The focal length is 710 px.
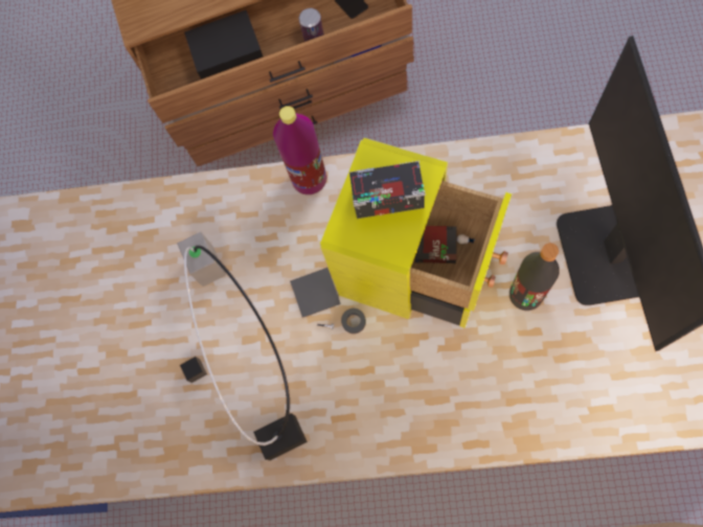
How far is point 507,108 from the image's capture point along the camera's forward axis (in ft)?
9.113

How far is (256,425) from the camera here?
1.545m

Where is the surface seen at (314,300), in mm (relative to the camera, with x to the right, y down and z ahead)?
(-85, 85, 1616)

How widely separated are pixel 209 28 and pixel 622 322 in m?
1.501

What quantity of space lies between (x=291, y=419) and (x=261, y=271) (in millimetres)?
364

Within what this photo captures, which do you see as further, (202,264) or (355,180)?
(202,264)

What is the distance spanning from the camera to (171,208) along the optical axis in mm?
1724

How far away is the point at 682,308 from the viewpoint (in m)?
1.213

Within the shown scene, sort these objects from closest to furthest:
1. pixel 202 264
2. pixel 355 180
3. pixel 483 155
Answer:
pixel 355 180 < pixel 202 264 < pixel 483 155

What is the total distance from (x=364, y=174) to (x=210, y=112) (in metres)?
1.124

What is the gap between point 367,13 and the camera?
7.455ft

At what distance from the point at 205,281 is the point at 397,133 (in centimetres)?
137.9

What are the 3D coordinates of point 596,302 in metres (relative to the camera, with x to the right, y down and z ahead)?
(0.533, 0.085, 1.554)

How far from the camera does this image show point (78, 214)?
5.709 feet

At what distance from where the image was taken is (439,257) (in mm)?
1412

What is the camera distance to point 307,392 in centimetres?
155.8

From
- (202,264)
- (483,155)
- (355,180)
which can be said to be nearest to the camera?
(355,180)

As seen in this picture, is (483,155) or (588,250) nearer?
(588,250)

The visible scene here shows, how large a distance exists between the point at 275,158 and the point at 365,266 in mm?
1584

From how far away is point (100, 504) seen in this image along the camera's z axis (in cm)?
239.2

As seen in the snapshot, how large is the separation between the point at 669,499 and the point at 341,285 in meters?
1.482

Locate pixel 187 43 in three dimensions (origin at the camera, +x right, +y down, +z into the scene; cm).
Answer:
(-51.1, -68.6, 220.5)
